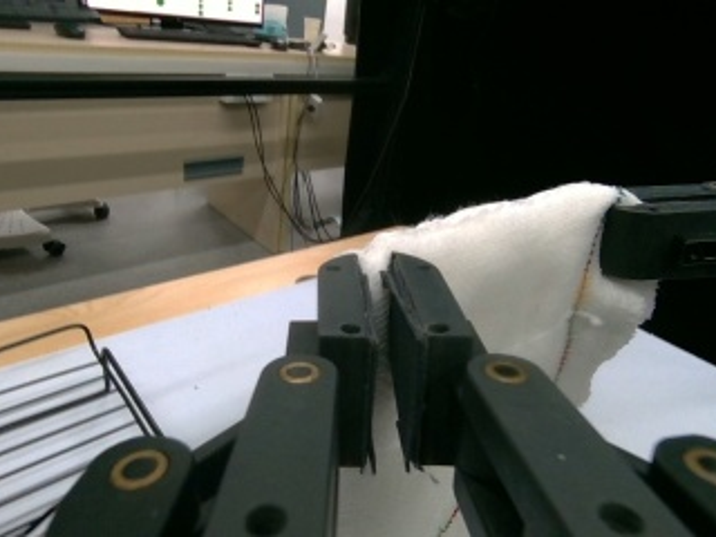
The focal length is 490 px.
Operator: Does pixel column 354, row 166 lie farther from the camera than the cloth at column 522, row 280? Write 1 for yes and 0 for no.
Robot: 1
